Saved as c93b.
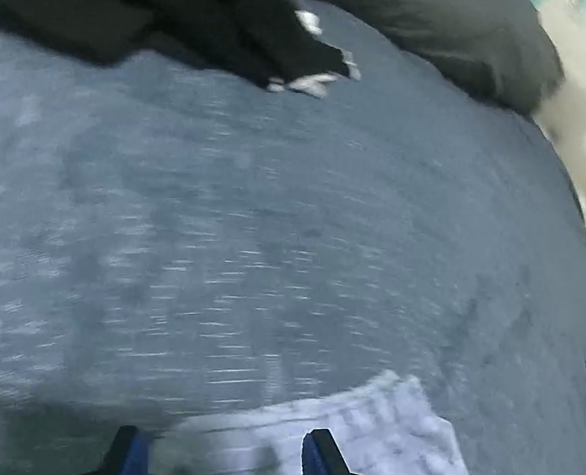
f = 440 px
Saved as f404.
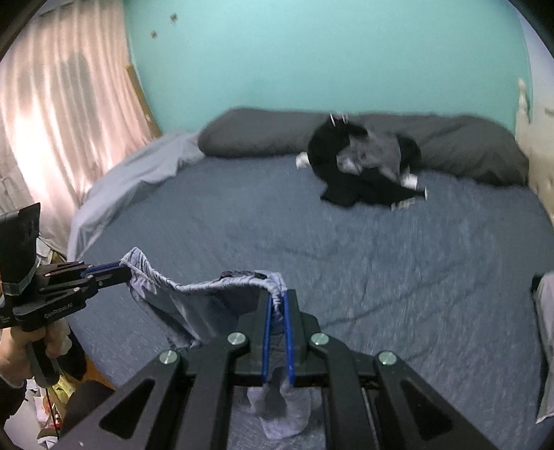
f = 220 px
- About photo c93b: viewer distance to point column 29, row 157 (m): 0.190
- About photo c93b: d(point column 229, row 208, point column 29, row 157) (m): 0.116
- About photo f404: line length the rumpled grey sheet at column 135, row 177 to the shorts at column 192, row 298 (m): 1.210
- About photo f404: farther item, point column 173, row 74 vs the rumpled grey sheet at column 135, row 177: point column 173, row 74
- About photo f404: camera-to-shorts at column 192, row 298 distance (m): 0.150
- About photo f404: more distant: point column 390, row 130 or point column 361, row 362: point column 390, row 130
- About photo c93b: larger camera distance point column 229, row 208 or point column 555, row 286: point column 555, row 286
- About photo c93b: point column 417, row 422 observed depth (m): 0.224
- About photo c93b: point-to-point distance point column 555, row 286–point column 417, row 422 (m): 0.449
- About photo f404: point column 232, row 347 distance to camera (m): 0.068
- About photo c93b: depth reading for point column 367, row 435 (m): 0.200
